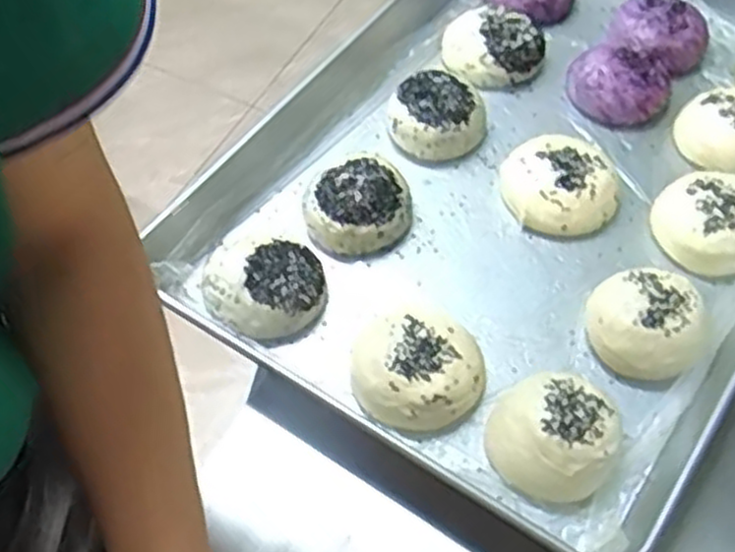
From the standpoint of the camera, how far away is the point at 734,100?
67.2cm

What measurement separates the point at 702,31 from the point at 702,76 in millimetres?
41

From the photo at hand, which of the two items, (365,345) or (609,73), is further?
(609,73)

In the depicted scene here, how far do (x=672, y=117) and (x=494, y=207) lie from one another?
19.9cm

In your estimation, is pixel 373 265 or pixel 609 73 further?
pixel 609 73

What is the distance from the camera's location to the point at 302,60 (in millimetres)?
2119

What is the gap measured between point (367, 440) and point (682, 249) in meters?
0.29

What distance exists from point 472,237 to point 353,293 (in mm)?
111

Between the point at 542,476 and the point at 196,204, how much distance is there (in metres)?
0.33

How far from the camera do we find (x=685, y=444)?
20.80 inches

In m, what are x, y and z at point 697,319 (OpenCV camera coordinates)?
(0.228, 0.032, 0.537)

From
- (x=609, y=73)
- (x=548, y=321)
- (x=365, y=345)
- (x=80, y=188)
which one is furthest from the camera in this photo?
(x=609, y=73)

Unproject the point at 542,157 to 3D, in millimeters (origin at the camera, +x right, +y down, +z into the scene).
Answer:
(139, -90, 636)

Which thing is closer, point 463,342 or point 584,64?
point 463,342

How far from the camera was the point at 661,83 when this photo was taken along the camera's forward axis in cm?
71.4

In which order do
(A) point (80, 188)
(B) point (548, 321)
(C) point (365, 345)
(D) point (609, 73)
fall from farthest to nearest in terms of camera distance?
(D) point (609, 73)
(B) point (548, 321)
(C) point (365, 345)
(A) point (80, 188)

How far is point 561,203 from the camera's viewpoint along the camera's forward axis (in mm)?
615

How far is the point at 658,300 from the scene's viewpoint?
0.55 m

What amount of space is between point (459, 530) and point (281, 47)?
72.32 inches

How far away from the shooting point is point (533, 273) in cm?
61.1

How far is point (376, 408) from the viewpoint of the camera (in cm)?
51.1

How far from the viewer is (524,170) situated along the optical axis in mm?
638

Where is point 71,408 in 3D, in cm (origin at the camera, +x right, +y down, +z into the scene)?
(-14.4, 6.6, 36.6)
